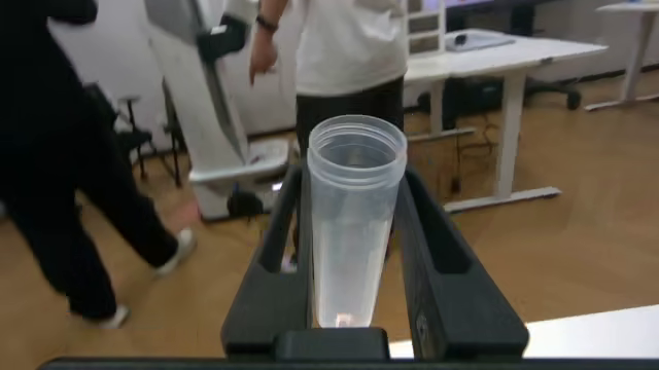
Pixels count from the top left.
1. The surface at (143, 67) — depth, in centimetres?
278.2 centimetres.
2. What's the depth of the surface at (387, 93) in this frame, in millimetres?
1008 millimetres.
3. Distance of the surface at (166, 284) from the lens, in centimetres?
152.5 centimetres.
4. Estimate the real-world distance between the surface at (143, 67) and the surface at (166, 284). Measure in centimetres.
207.6 centimetres.
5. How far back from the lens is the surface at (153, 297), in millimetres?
1460 millimetres.
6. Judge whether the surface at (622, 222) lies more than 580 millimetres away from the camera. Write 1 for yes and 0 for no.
1
